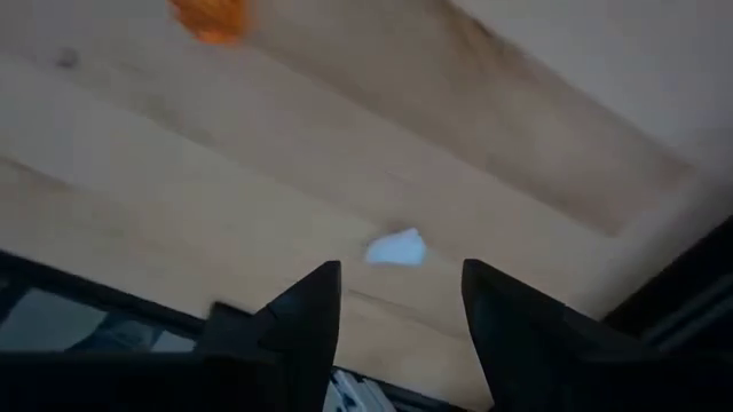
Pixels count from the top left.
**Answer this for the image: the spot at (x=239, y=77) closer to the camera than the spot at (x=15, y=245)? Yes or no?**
Yes

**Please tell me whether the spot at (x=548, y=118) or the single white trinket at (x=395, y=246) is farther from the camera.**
The single white trinket at (x=395, y=246)

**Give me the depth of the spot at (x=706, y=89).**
5.3 inches

